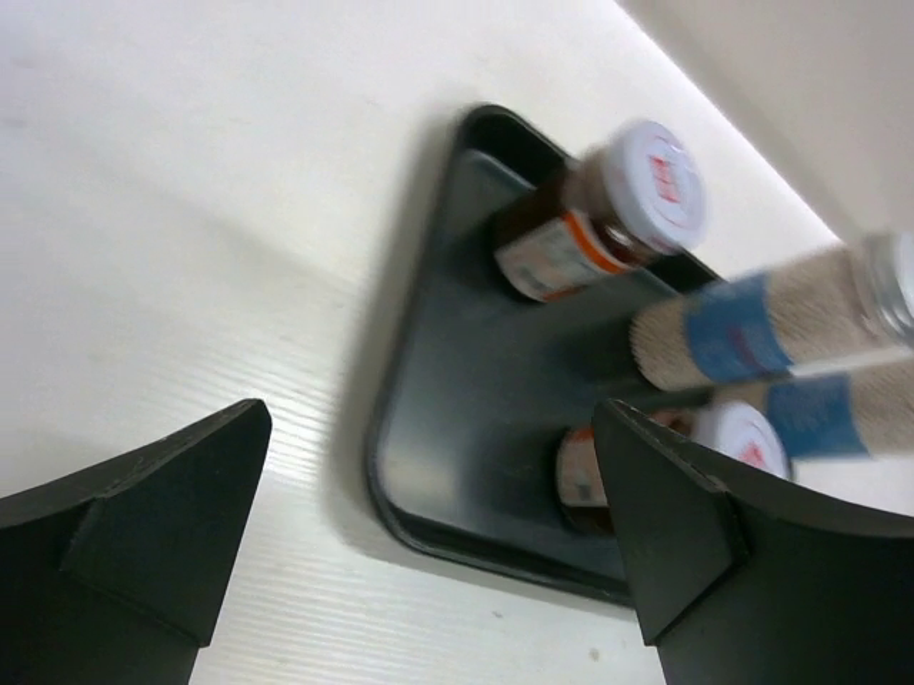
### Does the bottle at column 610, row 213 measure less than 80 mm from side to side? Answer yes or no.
Yes

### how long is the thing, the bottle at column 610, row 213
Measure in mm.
105 mm

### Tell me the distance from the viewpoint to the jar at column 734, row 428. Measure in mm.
240 mm

